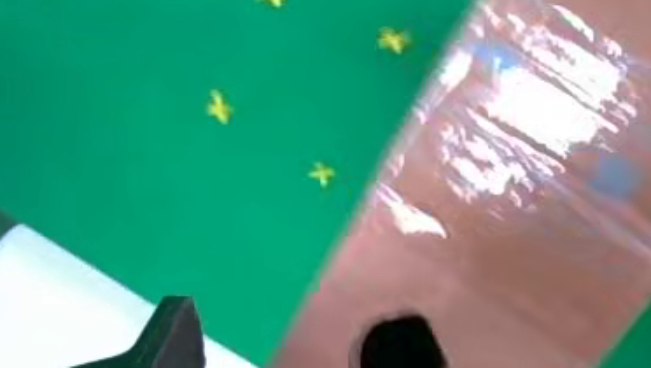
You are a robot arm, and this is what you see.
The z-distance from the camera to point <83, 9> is 16.4 in.
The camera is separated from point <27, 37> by 17.0 in.
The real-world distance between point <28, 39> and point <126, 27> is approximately 2.3 in.
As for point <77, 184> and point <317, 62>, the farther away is point <77, 184>.
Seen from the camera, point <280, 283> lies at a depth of 16.8 in.
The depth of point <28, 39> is 17.0 in.
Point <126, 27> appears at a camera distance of 16.2 in.
